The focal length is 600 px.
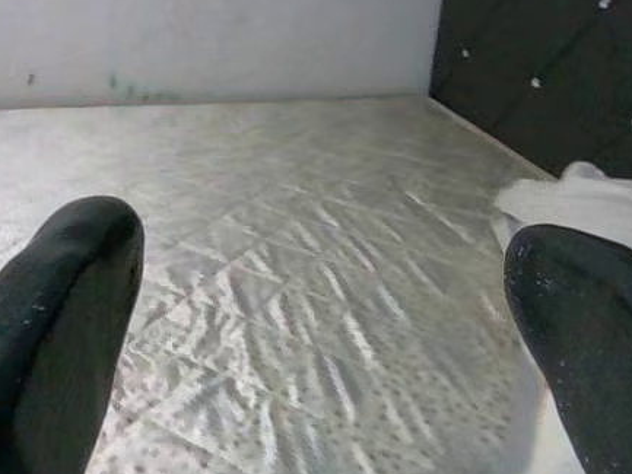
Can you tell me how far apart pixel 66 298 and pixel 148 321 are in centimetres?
72.5

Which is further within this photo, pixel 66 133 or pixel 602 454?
pixel 66 133

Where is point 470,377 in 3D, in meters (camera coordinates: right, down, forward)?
(0.184, 0.168, 0.730)

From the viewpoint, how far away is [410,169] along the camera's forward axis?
4.090 ft

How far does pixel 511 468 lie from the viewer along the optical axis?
57.8cm

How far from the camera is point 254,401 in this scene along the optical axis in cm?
66.5

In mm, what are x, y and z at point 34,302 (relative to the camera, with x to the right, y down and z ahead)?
(-33, 8, 69)

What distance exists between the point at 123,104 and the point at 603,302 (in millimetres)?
1521

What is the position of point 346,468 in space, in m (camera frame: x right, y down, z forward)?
(0.029, 0.228, 0.600)

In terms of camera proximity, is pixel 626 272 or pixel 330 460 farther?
pixel 330 460

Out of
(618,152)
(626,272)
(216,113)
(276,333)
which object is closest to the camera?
(626,272)

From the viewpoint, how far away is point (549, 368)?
0.09 metres

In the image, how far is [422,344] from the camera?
77.2cm

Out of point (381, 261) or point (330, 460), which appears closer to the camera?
point (330, 460)

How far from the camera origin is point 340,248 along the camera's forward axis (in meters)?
0.95

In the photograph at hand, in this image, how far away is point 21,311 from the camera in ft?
0.22

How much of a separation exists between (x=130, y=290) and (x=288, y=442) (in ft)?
1.84

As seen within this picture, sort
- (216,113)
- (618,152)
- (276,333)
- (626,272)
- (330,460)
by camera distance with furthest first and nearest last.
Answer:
(216,113) → (618,152) → (276,333) → (330,460) → (626,272)

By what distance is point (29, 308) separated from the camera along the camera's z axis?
6.8 centimetres

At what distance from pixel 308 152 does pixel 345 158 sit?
81 millimetres

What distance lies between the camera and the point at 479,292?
0.88 m

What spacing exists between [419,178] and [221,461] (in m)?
0.76

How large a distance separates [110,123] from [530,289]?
1.36 metres
